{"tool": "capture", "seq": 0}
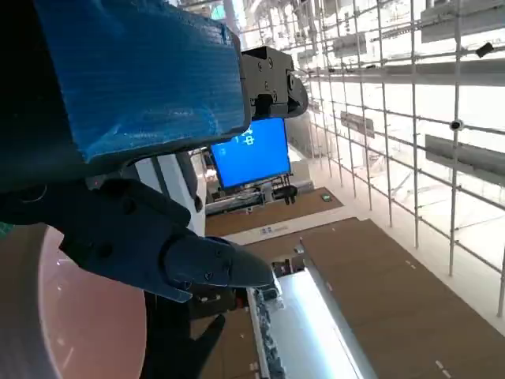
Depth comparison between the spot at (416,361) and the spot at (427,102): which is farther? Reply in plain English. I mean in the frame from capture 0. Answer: Seen from the camera, of the spot at (416,361) and the spot at (427,102) the further one is the spot at (427,102).
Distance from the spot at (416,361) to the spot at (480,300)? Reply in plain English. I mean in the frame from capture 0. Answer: The segment joining the spot at (480,300) and the spot at (416,361) has a length of 3.1 feet.
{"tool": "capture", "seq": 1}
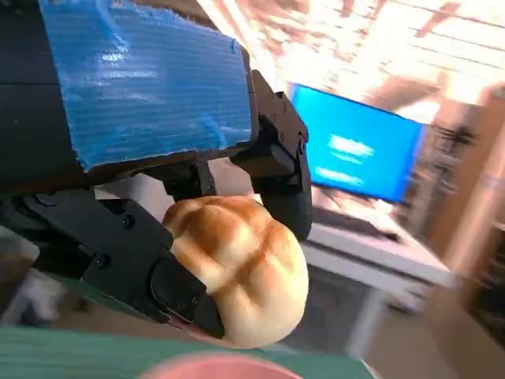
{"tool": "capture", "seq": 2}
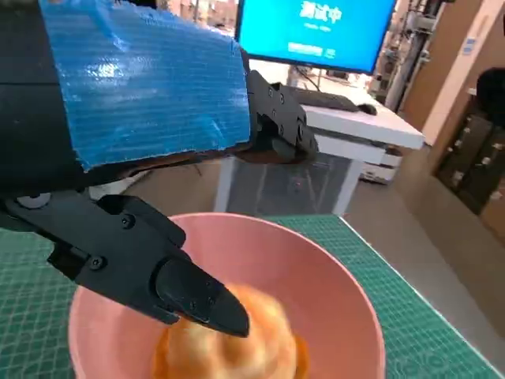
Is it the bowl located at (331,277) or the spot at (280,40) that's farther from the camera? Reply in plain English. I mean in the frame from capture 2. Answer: Seen from the camera, of the bowl located at (331,277) and the spot at (280,40) the further one is the spot at (280,40).
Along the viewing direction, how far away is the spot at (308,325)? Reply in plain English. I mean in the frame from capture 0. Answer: From where the picture was taken, the spot at (308,325) is about 9.8 feet away.
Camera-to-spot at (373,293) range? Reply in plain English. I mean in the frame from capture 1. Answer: The depth of the spot at (373,293) is 4.3 feet.
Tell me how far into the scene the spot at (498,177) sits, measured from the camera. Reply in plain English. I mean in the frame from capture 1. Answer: The distance between the lens and the spot at (498,177) is 9.7 feet.
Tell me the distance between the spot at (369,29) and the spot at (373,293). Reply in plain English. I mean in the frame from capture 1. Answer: In the real scene, the spot at (369,29) and the spot at (373,293) are separated by 9.9 feet, point to point.
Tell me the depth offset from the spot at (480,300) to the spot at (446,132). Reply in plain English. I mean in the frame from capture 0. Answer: The range offset of the spot at (446,132) beyond the spot at (480,300) is 1.4 feet.
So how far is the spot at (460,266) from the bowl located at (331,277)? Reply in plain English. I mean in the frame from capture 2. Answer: The distance from the spot at (460,266) to the bowl located at (331,277) is 6.4 feet.
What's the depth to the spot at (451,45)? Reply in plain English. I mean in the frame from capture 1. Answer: The distance between the lens and the spot at (451,45) is 10.6 feet.
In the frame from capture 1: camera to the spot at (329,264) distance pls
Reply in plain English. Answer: Relative to the camera, the spot at (329,264) sits at a depth of 3.6 feet.
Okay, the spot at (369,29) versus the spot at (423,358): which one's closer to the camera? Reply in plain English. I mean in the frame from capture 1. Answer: Of the spot at (369,29) and the spot at (423,358), the lower depth value goes to the spot at (423,358).
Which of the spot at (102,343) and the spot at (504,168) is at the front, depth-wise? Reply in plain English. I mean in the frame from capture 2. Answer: From the camera's viewpoint, the closer of the spot at (102,343) and the spot at (504,168) is the spot at (102,343).
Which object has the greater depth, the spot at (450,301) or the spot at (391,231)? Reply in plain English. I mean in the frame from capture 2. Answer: Out of the spot at (450,301) and the spot at (391,231), the one further from the camera is the spot at (391,231).
